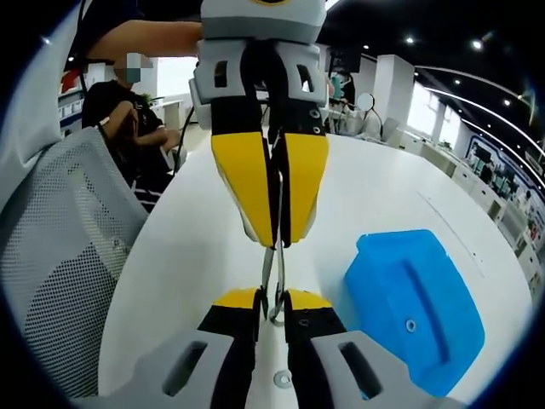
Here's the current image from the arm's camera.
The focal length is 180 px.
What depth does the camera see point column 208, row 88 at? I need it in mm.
Somewhere near 67mm.

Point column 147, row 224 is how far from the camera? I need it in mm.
Around 197mm.

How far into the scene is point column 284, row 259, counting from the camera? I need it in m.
Around 0.182m.

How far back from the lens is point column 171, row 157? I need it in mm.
Somewhere near 830mm.

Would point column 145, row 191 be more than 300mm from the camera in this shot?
Yes.

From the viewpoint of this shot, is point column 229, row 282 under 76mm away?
No.

